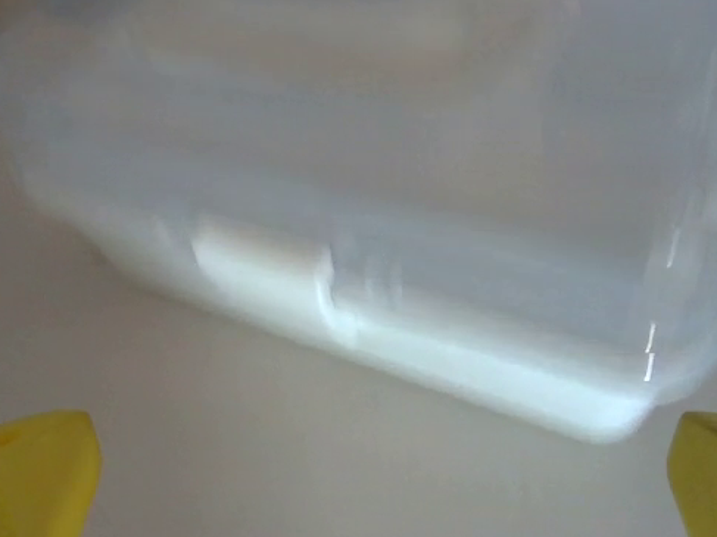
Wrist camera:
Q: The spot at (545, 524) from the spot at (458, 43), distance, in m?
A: around 0.279 m
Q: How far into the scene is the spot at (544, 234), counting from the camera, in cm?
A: around 26.6 cm
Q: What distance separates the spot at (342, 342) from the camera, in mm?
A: around 243 mm
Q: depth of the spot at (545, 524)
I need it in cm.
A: around 20.1 cm
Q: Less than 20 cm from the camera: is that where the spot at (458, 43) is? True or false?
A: false
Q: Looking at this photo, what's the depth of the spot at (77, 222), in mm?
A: around 260 mm
